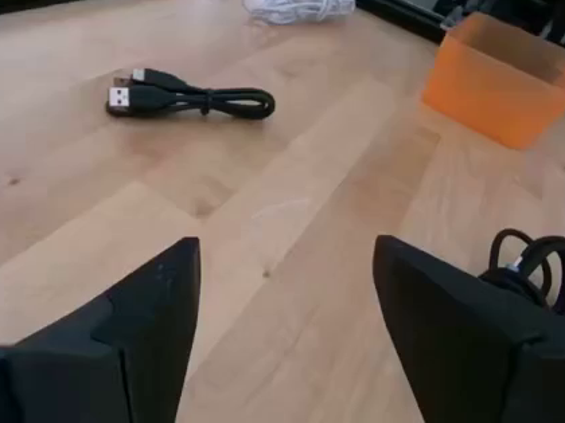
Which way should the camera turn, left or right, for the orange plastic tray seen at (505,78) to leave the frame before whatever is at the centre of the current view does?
left
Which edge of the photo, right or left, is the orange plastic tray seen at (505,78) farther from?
left
